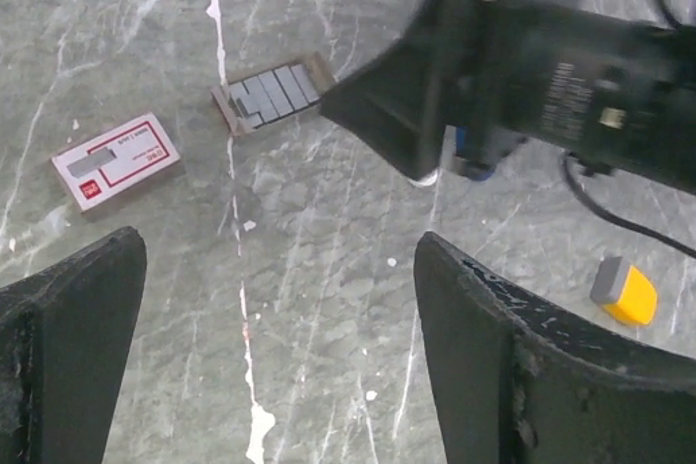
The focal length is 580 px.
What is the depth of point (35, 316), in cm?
8.9
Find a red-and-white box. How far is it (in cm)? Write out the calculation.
Location: (129, 152)
Edge pixels: (66, 186), (165, 133)
Size in the image = sqrt((165 - 66)**2 + (186 - 133)**2) = 112 px
Physical size ~ 6.8 cm
Depth = focal length * physical size / size in the image = 580 * 6.8 / 112 = 35.2 cm
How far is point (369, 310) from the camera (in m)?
0.413
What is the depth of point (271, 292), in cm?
38.7
